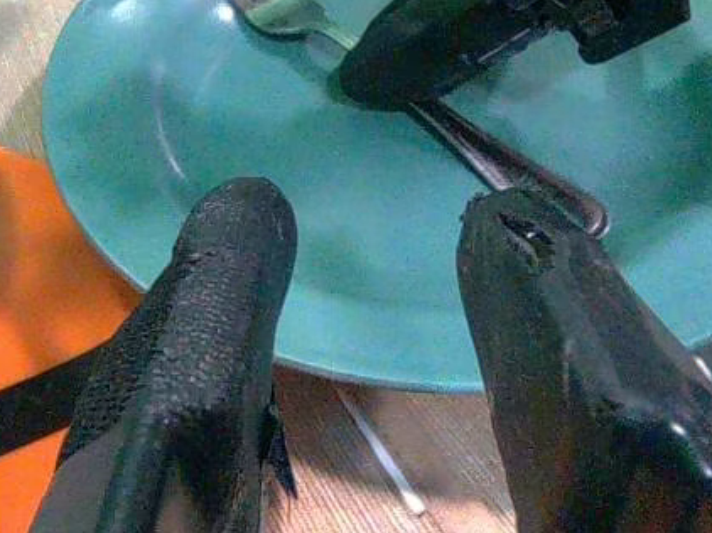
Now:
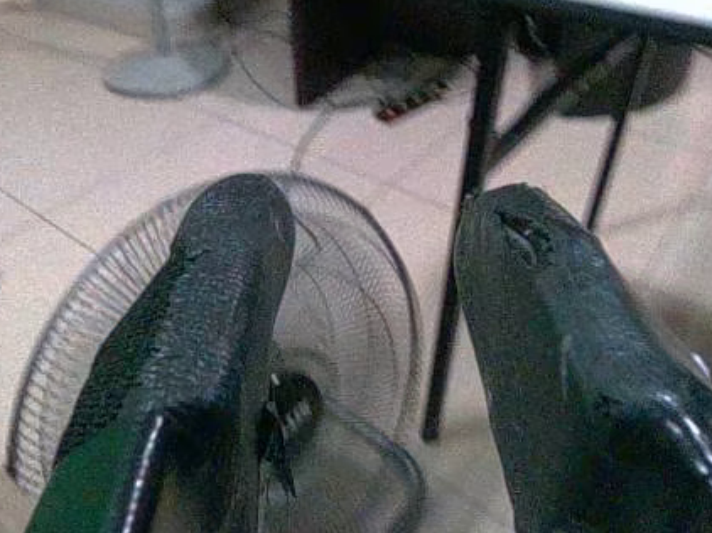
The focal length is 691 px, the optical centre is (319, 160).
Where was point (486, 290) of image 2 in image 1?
on the gripper
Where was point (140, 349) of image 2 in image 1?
on the gripper
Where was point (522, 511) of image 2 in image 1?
on the gripper
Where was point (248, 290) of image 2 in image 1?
on the gripper
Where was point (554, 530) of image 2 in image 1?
on the gripper
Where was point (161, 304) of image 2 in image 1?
on the gripper
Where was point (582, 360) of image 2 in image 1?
on the gripper
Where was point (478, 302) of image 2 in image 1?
on the gripper
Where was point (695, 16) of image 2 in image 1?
out of view
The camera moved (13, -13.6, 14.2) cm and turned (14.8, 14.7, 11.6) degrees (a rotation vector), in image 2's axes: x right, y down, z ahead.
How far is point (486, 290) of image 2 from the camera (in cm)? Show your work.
Same point in image 1: it moves with the camera, so can't triangulate
Depth by eye ≈ 8.7 cm
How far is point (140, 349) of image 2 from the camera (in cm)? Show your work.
Same point in image 1: it moves with the camera, so can't triangulate
Depth by eye ≈ 6.4 cm
